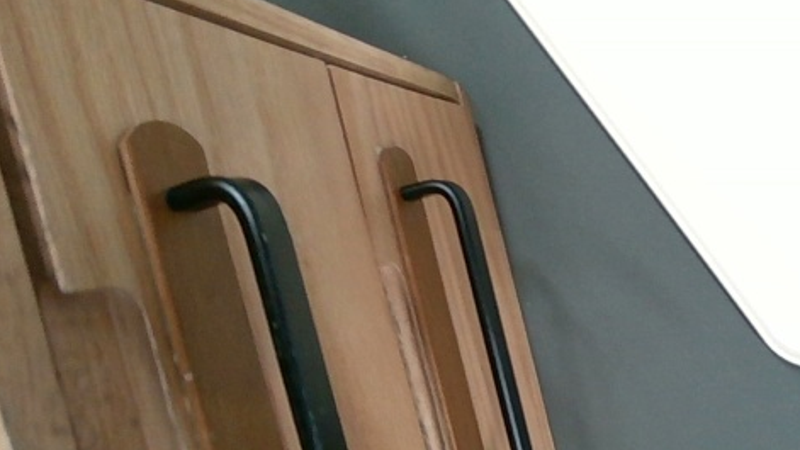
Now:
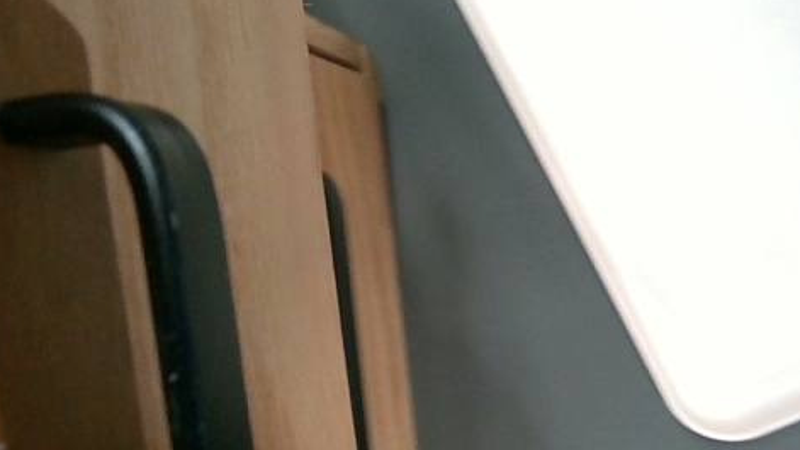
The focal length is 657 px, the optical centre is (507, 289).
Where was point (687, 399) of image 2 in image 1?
[781, 339]
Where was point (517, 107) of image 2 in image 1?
[594, 109]
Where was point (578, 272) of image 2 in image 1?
[668, 240]
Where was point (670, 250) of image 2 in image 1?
[747, 207]
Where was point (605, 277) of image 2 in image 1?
[693, 241]
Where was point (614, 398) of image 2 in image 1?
[717, 346]
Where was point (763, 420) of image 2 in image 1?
out of view
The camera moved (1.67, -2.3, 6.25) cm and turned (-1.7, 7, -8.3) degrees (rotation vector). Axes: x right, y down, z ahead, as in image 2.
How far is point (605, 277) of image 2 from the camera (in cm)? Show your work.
In image 1: (693, 241)
Lens distortion: small
Corrected for the turn = (693, 241) rotated by (1.7, -7, 8.3) degrees = (616, 244)
Disparity in y = 244 - 277 = -33 px
Pixels from centre = 244 - 289 = -45 px
Depth = (focal length × move down - pixels from centre × move ahead) / disparity = (657 × (-2.3) - (-45) × 6.25) / (-33) = (-1511.1 - (-281.25)) / (-33) = -1229.85 / (-33) = 37.3 cm
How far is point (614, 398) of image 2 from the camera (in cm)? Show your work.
In image 1: (717, 346)
Lens distortion: small
Corrected for the turn = (717, 346) rotated by (1.7, -7, 8.3) degrees = (623, 348)
Disparity in y = 348 - 398 = -50 px
Pixels from centre = 348 - 289 = 59 px
Depth = (focal length × move down - pixels from centre × move ahead) / disparity = (657 × (-2.3) - 59 × 6.25) / (-50) = (-1511.1 - 368.75) / (-50) = -1879.85 / (-50) = 37.6 cm
